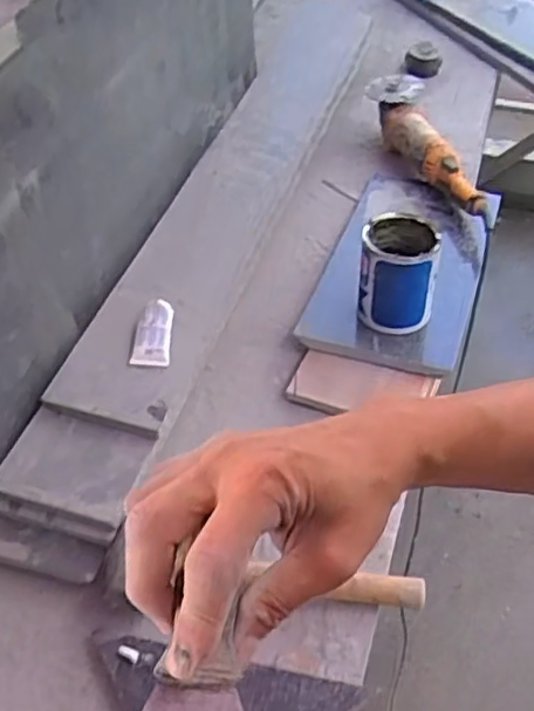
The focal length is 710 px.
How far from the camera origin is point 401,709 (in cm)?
135.6

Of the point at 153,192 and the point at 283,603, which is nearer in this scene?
the point at 283,603

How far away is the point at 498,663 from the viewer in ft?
4.686

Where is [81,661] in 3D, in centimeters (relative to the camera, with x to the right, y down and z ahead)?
(-19.0, 31.3, 71.0)

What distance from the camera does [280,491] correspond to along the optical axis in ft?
0.993

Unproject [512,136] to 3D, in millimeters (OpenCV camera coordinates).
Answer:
(929, -815, 2726)

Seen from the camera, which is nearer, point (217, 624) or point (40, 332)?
point (217, 624)

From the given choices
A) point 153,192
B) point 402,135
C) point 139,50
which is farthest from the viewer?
point 402,135

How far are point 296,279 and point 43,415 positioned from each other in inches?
17.97

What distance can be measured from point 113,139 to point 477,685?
123.3 cm

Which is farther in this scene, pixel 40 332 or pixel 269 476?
pixel 40 332

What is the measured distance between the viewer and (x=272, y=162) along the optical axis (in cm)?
121.7

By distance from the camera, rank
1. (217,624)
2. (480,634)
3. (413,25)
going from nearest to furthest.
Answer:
(217,624) → (480,634) → (413,25)

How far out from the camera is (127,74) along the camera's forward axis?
1010 mm

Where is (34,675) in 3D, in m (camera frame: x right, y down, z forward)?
(-0.237, 0.327, 0.710)

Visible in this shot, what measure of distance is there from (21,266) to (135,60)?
0.371 metres

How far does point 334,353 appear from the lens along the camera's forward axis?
972 mm

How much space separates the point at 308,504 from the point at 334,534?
1.9 cm

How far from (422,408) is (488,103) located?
1.347 meters

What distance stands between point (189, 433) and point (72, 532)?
0.194 meters

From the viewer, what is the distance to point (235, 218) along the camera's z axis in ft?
3.728

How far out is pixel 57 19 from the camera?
2.690ft

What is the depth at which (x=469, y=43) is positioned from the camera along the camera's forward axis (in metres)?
1.856
